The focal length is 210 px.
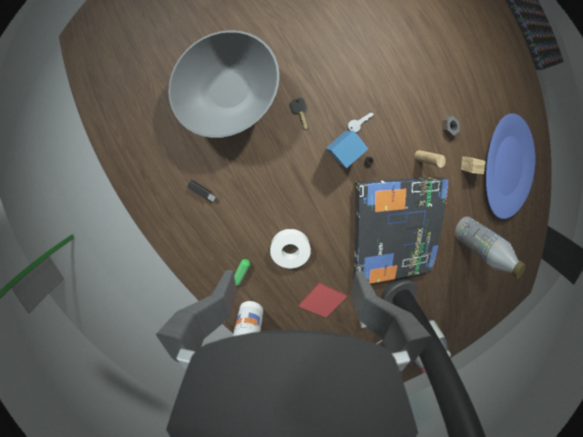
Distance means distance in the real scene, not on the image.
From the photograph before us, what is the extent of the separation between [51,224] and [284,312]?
2678 millimetres

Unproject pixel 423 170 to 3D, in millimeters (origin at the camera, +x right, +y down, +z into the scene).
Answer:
(243, -88, 336)

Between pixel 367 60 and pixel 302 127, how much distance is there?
16.3 cm

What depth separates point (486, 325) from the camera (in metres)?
0.568

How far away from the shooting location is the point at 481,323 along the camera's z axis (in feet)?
1.814

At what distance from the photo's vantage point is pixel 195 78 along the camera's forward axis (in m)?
0.261

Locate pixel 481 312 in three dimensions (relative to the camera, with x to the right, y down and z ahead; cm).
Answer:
(71.6, 35.5, 52.0)

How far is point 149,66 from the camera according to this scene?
255mm

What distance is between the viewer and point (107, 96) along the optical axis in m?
0.265

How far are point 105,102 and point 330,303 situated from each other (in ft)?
2.142

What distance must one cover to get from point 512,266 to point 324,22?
526mm

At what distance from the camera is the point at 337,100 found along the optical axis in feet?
0.967

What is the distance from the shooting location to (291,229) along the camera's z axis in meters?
0.374

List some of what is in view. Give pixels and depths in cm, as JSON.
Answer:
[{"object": "block", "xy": [347, 148], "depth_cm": 28.0}, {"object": "bowl", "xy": [223, 84], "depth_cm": 27.8}, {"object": "plug", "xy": [200, 190], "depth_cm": 33.7}, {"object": "screwdriver", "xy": [241, 271], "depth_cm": 39.0}, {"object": "nut", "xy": [371, 162], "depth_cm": 32.9}, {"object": "key", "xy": [300, 108], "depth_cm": 29.7}]

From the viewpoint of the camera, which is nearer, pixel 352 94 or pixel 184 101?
pixel 184 101

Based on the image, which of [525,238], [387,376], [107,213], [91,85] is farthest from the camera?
[107,213]

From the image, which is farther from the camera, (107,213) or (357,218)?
(107,213)

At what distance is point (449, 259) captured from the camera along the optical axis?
0.414 m
